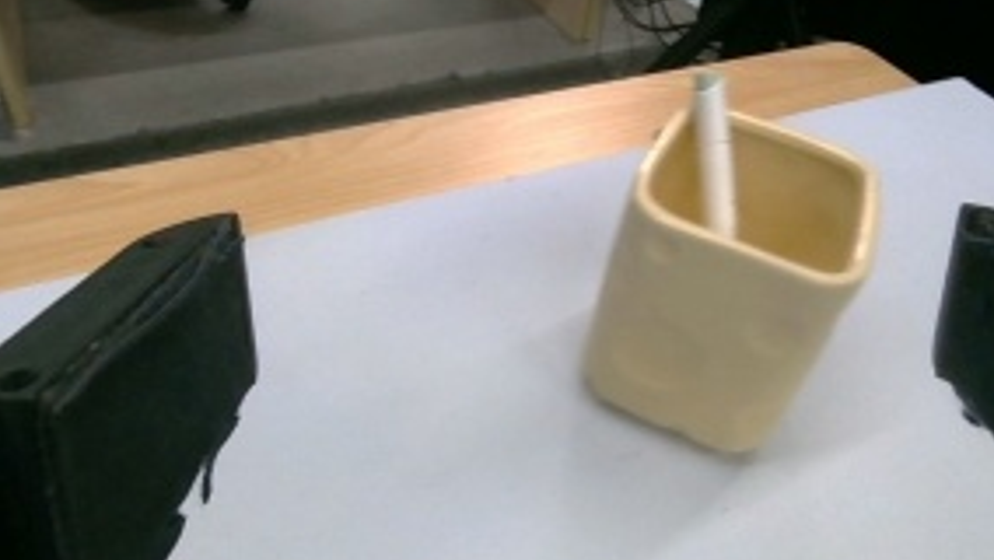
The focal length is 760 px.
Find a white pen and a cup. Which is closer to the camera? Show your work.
White pen: pixel (712, 113), depth: about 29.3 cm
Cup: pixel (719, 306), depth: about 26.0 cm
Depths: 26.0 < 29.3
Answer: cup
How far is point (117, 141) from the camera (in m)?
1.355
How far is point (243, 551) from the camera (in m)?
0.261
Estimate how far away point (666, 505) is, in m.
0.294
